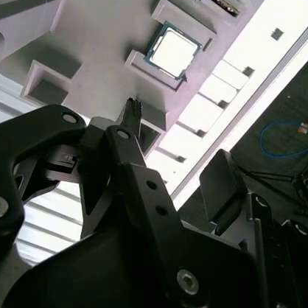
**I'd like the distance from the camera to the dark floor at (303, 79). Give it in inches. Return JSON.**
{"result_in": 45.3}

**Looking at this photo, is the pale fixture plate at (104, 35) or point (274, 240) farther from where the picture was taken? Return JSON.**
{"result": "pale fixture plate at (104, 35)"}

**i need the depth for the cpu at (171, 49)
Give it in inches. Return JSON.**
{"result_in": 9.9}

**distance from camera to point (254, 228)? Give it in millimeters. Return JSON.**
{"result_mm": 100}

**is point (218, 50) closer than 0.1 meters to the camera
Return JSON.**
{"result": false}

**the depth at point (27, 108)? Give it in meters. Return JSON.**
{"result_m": 0.309}

